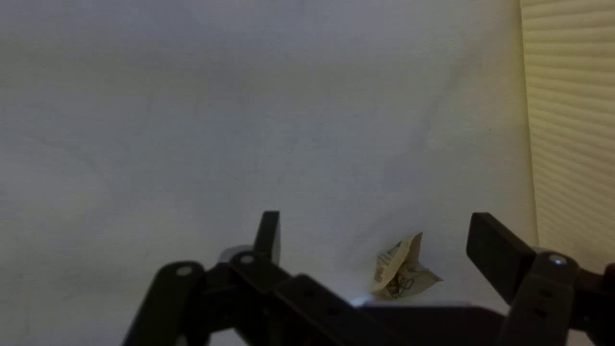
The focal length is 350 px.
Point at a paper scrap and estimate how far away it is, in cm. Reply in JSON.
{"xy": [405, 276], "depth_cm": 21.2}
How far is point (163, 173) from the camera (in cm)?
18.6
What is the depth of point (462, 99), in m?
0.206
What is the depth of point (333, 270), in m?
0.227
